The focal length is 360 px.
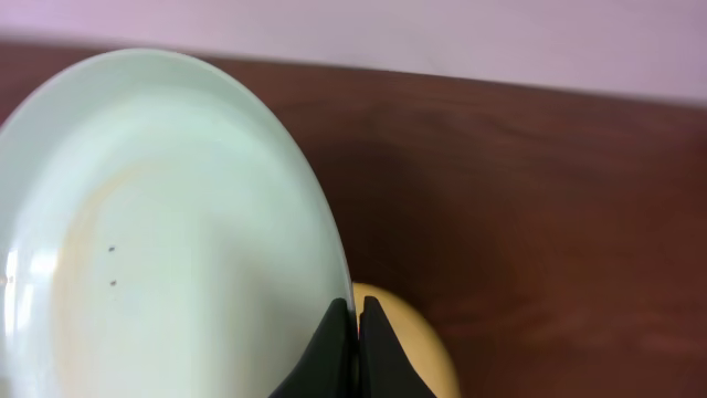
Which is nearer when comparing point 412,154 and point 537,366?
point 537,366

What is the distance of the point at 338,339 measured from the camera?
7.3 centimetres

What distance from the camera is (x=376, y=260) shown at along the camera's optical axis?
0.383 metres

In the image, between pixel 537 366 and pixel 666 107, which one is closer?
pixel 537 366

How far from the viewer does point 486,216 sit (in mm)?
420

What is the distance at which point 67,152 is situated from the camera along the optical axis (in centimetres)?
13.2

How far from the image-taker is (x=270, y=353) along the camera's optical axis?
0.113m

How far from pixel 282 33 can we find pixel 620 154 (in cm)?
48.3

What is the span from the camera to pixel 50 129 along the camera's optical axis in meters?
0.129

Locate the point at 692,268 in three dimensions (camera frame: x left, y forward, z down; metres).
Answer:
(-0.386, 0.401, 0.080)

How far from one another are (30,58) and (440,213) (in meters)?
0.563

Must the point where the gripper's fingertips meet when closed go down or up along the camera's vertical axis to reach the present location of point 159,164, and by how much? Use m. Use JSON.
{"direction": "up", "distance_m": 0.046}

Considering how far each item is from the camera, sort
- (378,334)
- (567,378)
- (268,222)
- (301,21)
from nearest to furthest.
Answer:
1. (378,334)
2. (268,222)
3. (567,378)
4. (301,21)

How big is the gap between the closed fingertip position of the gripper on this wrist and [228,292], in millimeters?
46

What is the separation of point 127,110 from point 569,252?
17.25 inches

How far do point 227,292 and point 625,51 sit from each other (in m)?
0.590

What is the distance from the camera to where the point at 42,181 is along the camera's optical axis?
13.3 centimetres

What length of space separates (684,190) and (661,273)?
14.0 centimetres

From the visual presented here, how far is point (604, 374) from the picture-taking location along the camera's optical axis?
0.338 metres

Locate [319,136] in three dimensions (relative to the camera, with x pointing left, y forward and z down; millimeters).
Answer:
(39, 465, -79)

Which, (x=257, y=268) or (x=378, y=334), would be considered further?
(x=257, y=268)

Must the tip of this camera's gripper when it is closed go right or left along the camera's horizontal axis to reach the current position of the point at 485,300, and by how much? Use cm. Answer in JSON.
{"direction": "right", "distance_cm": 14.0}

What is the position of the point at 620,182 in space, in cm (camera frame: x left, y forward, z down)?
(-34.8, 45.8, -1.9)

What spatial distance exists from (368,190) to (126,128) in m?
0.318

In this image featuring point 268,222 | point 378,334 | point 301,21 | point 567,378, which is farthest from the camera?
point 301,21

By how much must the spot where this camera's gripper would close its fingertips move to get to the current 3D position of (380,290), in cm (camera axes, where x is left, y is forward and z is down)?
(-3.1, 27.1, 6.0)

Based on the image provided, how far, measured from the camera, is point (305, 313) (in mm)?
109
